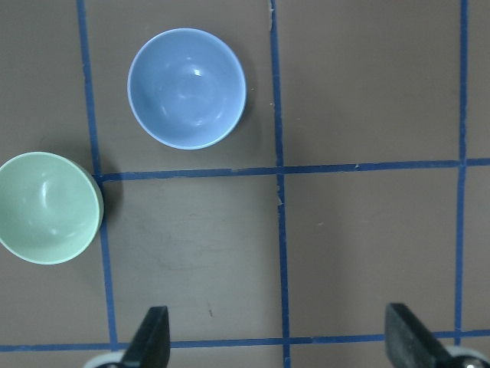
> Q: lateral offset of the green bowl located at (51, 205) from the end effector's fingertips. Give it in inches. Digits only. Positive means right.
-10.7
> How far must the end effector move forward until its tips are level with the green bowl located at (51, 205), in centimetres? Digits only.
30.6
